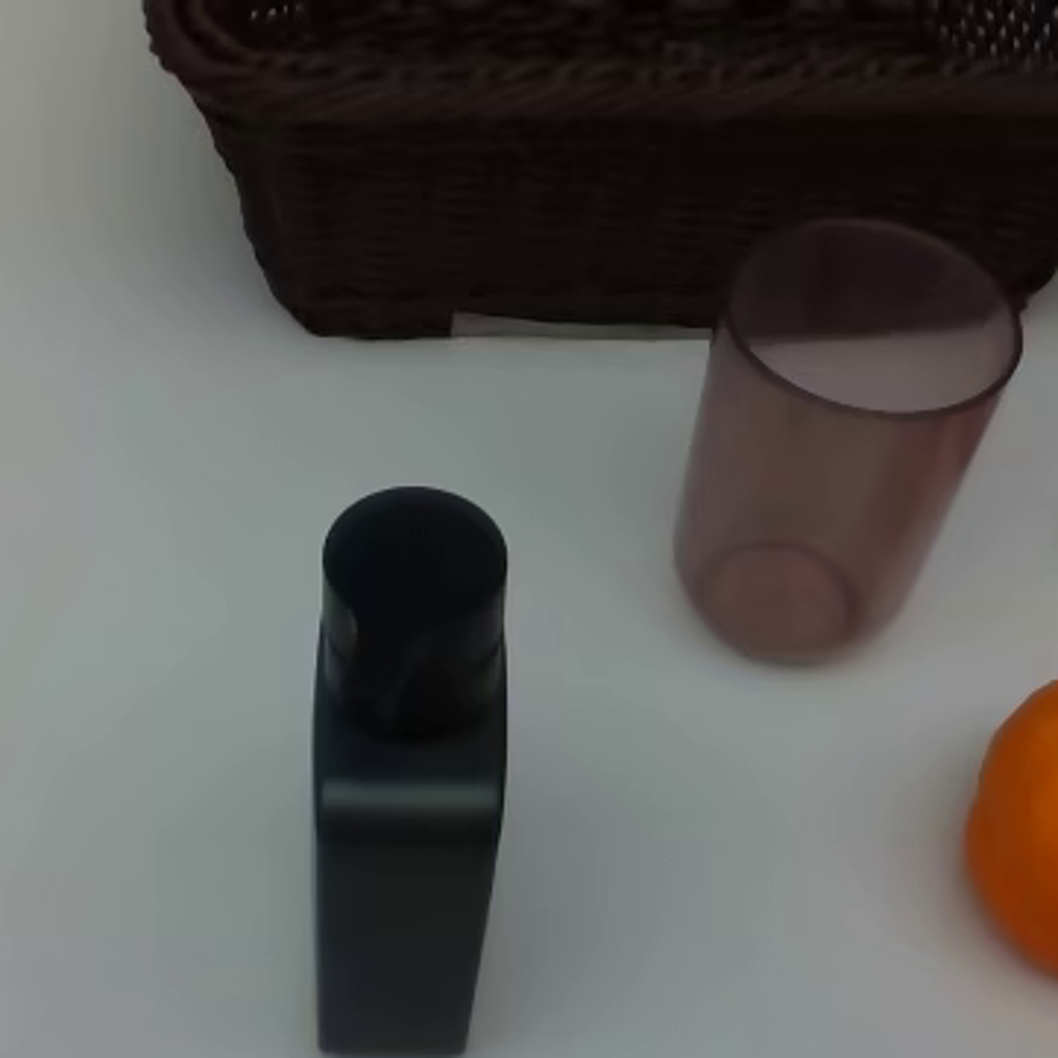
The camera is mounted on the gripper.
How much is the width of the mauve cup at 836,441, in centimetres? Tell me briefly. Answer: Measured across, the mauve cup at 836,441 comes to 6.4 centimetres.
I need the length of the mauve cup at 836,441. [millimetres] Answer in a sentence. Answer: In real life, the mauve cup at 836,441 is about 114 millimetres long.
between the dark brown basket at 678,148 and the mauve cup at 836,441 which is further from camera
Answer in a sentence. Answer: Out of the dark brown basket at 678,148 and the mauve cup at 836,441, the one further from the camera is the dark brown basket.
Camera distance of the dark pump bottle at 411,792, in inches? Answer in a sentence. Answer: From where the picture was taken, the dark pump bottle at 411,792 is about 11.7 inches away.
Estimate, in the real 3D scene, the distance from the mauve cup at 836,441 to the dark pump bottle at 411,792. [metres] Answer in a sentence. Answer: The distance separating the mauve cup at 836,441 and the dark pump bottle at 411,792 is roughly 0.147 metres.
